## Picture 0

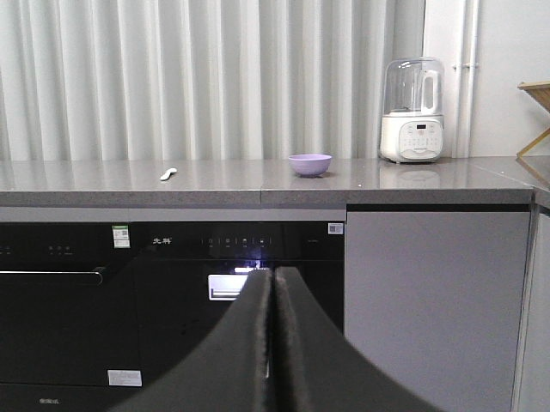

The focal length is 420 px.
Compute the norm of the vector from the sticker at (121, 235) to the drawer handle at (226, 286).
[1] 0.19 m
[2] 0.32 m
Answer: 2
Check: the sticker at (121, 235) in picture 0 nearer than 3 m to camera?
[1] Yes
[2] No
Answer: 1
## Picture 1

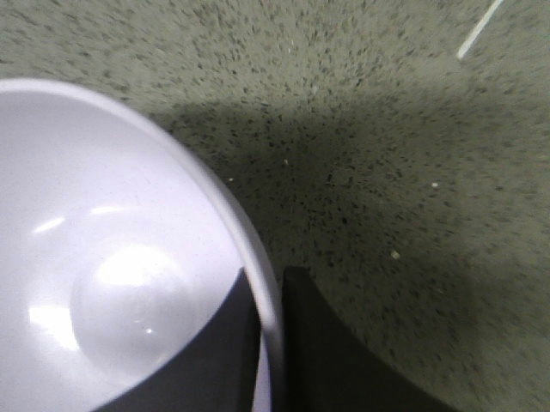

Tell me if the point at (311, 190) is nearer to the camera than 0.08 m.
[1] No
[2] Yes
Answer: 1
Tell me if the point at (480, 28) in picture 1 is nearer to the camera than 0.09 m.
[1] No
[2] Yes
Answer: 1
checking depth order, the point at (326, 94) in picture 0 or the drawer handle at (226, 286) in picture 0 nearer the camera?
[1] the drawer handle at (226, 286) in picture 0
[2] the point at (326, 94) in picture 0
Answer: 1
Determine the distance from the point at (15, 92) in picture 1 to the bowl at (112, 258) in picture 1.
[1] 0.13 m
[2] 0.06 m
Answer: 2
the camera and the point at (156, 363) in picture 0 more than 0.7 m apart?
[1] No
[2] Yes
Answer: 2
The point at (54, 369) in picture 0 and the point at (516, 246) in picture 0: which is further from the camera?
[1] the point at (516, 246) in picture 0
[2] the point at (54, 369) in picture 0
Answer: 2
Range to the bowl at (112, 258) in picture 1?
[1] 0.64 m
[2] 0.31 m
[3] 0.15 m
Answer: 3
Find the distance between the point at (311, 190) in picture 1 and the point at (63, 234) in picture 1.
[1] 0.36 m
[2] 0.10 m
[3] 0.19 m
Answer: 2
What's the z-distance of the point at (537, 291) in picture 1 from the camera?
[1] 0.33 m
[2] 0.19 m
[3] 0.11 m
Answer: 2
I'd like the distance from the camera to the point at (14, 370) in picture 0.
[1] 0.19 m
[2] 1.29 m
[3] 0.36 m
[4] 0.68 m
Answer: 2
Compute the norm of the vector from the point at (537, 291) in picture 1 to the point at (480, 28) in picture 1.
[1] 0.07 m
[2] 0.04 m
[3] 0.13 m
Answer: 3
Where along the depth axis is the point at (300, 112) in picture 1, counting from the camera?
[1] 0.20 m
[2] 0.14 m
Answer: 1
